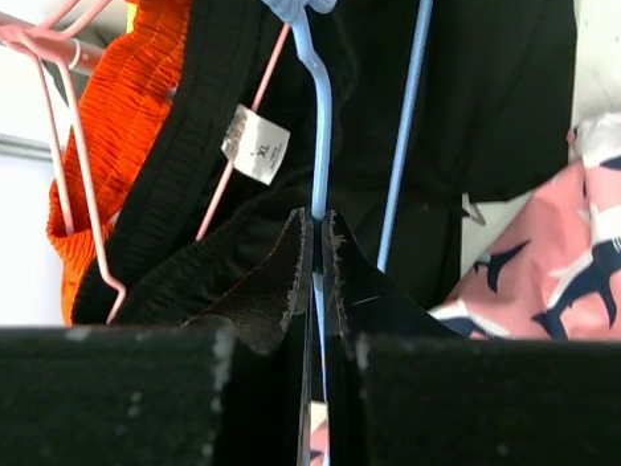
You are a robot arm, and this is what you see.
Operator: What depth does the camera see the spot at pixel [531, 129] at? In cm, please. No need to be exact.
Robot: 47
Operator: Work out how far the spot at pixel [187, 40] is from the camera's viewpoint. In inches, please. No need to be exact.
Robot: 11
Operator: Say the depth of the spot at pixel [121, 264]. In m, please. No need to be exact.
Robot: 0.30
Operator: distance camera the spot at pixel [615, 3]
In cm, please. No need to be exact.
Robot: 48
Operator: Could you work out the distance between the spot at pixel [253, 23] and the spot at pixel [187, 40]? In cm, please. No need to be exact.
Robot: 4
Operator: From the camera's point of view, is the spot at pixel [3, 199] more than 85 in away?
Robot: No
